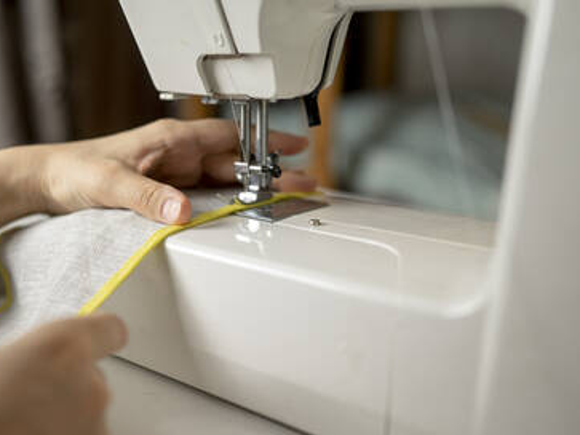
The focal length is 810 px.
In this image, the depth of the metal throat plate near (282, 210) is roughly 55.7 cm.
